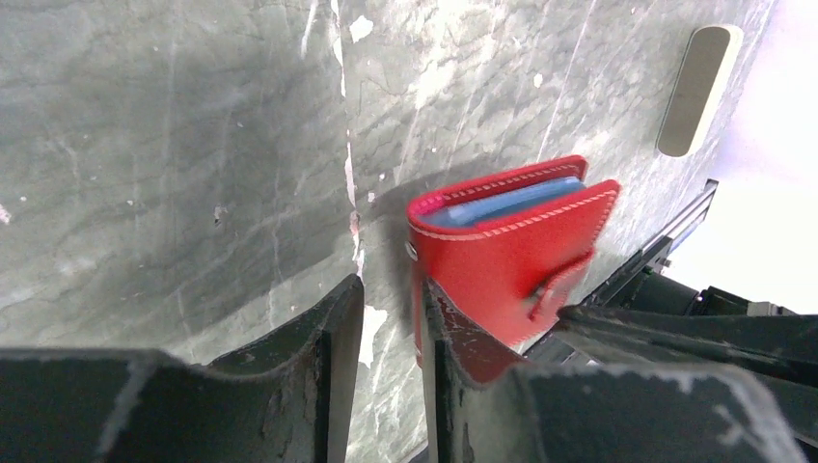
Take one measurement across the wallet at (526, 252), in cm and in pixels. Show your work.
Actual size ≈ 7.3 cm
Opposite edges: (412, 269), (593, 243)
Apparent size = √((593 - 412)² + (269 - 243)²) = 183 px
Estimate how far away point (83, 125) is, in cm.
9.5
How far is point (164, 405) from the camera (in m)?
0.035
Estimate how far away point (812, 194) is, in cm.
55.5
